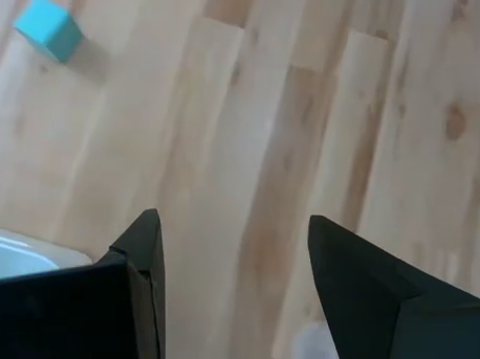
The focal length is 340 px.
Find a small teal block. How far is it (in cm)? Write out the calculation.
Position in the image: (47, 25)
Endpoints: (36, 47), (64, 9)
Size in pixels = √((64 − 36)² + (47 − 9)²) = 47 px
True size ≈ 3.4 cm
Depth = focal length × true size ÷ size in pixels = 340 × 3.4 ÷ 47 = 24.6 cm
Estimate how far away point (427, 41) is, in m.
0.297
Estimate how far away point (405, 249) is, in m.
0.267
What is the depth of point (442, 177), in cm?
27.9
